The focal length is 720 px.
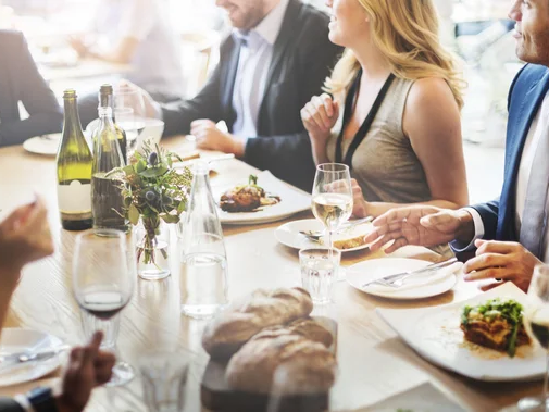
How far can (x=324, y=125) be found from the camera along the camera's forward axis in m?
2.49

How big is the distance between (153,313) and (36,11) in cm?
347

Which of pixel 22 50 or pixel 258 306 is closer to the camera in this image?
pixel 258 306

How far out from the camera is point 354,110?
2.46m

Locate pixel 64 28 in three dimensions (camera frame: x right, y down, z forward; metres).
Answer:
(-1.28, -1.08, 4.39)

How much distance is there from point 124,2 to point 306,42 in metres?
1.47

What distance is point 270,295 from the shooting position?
104 cm

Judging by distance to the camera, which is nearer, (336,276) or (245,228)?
(336,276)

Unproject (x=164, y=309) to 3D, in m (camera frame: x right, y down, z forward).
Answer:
(-0.18, 0.17, 1.21)

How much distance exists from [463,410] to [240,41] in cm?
244

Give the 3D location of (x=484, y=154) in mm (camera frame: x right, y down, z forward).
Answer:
(1363, -332, 4673)

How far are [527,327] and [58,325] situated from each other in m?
0.70

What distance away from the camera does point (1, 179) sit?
2.02 m

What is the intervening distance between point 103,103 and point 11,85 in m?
1.84

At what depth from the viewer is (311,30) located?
9.32 feet

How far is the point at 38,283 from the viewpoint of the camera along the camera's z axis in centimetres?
132

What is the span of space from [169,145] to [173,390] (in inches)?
66.9

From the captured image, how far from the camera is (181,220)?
1.40 m

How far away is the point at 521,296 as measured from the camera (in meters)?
1.21

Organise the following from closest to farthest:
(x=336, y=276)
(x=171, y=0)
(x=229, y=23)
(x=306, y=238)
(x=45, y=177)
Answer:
(x=336, y=276) < (x=306, y=238) < (x=45, y=177) < (x=229, y=23) < (x=171, y=0)

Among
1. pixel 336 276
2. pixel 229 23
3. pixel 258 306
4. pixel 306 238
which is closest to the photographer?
pixel 258 306

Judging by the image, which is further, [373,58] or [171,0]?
[171,0]

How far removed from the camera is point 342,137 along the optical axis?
8.17 feet
